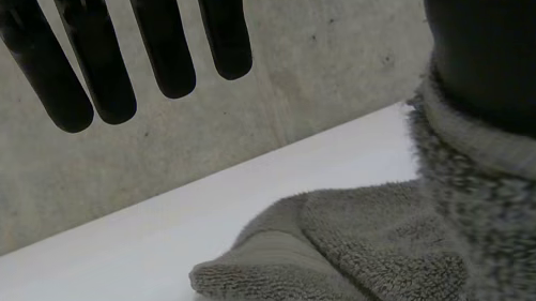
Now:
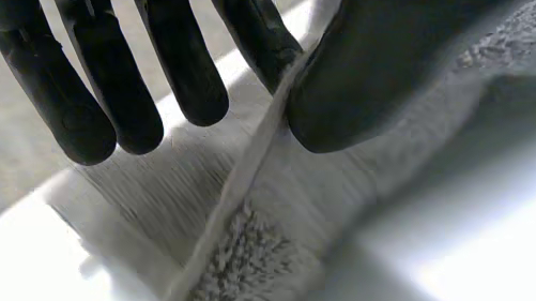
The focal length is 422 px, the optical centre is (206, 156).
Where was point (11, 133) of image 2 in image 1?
[19, 187]
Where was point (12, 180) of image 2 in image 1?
[8, 231]
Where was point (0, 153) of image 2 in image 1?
[4, 204]
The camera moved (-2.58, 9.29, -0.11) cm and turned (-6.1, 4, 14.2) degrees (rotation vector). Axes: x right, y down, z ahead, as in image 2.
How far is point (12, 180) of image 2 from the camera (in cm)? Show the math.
Same point in image 1: (8, 231)
Lens distortion: small
Corrected for the turn = (8, 231) rotated by (6.1, -4, -14.2) degrees = (-5, 238)
Shift in y = 238 - 180 = 58 px
Pixels from centre = 238 - 156 = 82 px
Depth = (focal length * move down - pixels from centre * move ahead) / shift = (422 * 9.29 - 82 * (-0.11)) / 58 = (3920.38 - (-9.02)) / 58 = 3929.4 / 58 = 67.7 cm
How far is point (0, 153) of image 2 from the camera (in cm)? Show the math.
Same point in image 1: (4, 204)
Lens distortion: small
Corrected for the turn = (4, 204) rotated by (6.1, -4, -14.2) degrees = (-17, 213)
Shift in y = 213 - 153 = 60 px
Pixels from centre = 213 - 156 = 57 px
Depth = (focal length * move down - pixels from centre * move ahead) / shift = (422 * 9.29 - 57 * (-0.11)) / 60 = (3920.38 - (-6.27)) / 60 = 3926.65 / 60 = 65.4 cm
